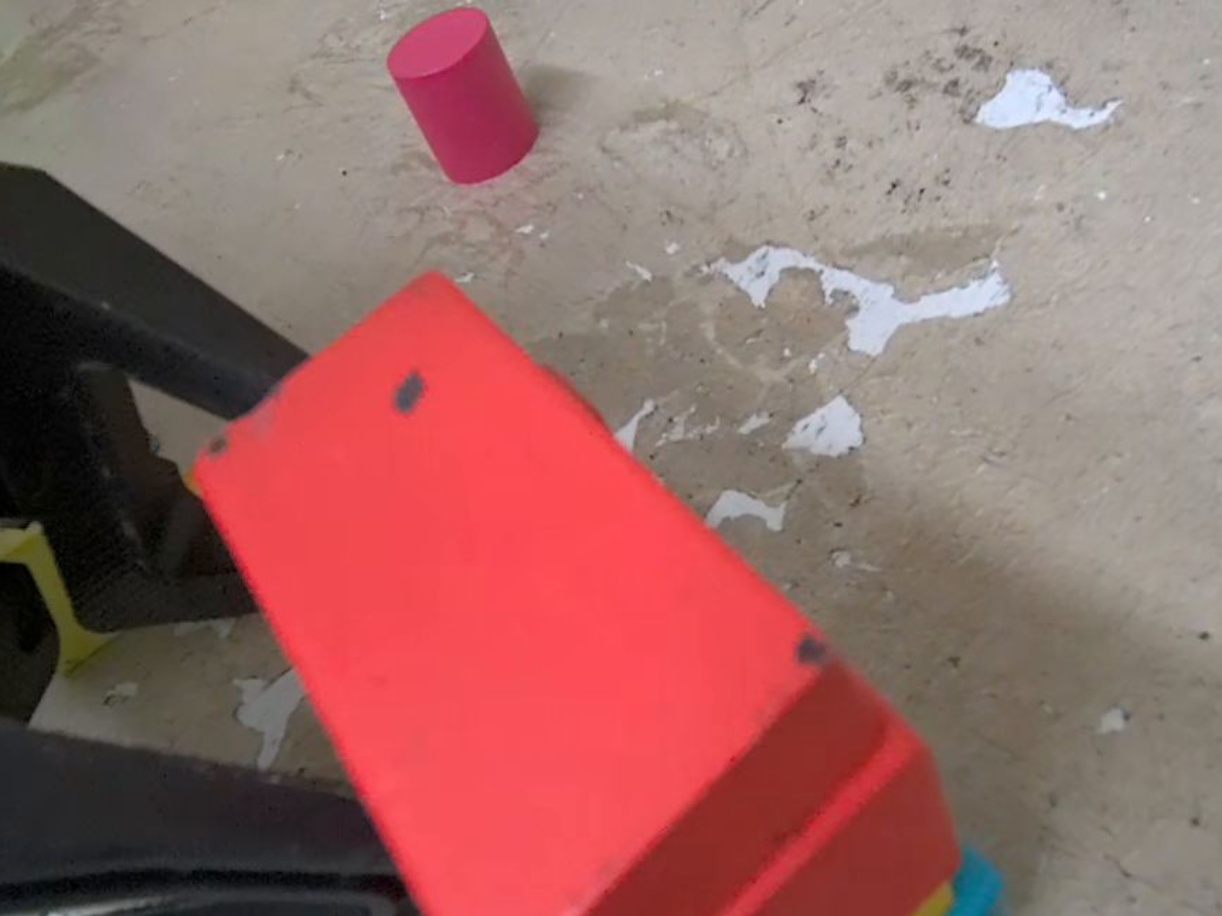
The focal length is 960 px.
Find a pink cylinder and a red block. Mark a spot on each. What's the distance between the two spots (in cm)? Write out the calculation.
Pink cylinder: at (450, 68), depth ≈ 24.4 cm
Red block: at (611, 741), depth ≈ 6.1 cm
Offset in the image plane ≈ 14.4 cm
Depth offset = 24.4 - 6.1 = 18.3 cm
Straight-line distance = sqrt(offset in the image plane^2 + depth offset^2) = sqrt(14.4^2 + 18.3^2) = 23.3 cm
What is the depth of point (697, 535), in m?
0.068
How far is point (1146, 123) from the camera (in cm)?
21.0
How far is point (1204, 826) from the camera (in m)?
0.133
